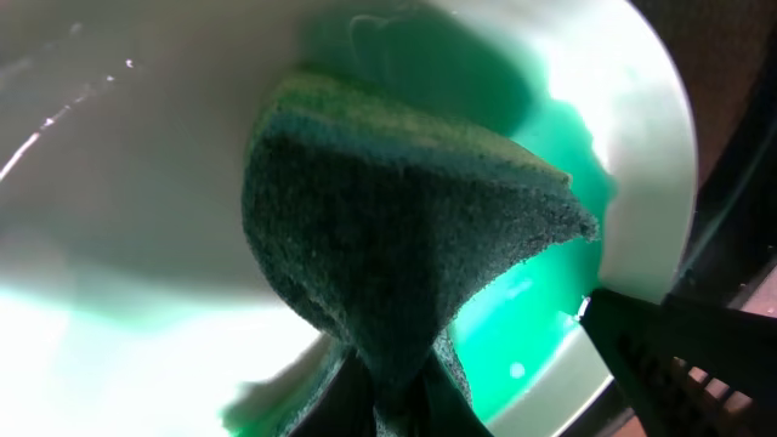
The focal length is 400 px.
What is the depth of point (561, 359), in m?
0.149
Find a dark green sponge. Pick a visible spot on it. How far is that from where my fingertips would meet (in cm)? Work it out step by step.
Where the fingertips would meet: pixel (386, 358), depth ~ 9.5 cm
Dark green sponge: pixel (401, 231), depth ~ 7.0 cm
Forward = object depth - fingertip depth = 7.0 - 9.5 = -2.5 cm
Right of the fingertips ~ 0.3 cm
Down from the fingertips ~ -3.2 cm
Straight-line distance = sqrt(forward**2 + right**2 + down**2) = sqrt((-2.5)**2 + 0.3**2 + (-3.2)**2) = 4.1 cm
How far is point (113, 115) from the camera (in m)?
0.065
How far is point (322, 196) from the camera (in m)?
0.070
